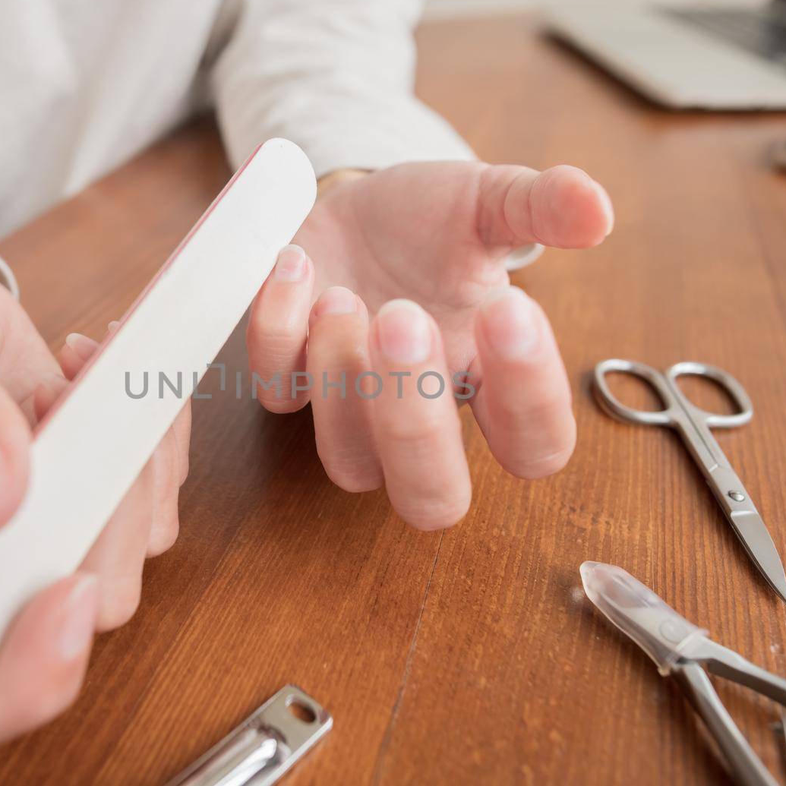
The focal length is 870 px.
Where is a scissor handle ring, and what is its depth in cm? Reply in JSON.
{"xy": [720, 382], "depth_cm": 24.8}
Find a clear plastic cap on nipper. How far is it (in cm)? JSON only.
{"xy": [640, 613], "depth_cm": 17.0}
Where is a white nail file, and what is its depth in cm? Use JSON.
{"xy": [59, 498], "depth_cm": 14.3}
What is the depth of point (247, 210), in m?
0.18
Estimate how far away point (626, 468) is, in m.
0.21
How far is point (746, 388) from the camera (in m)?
0.25
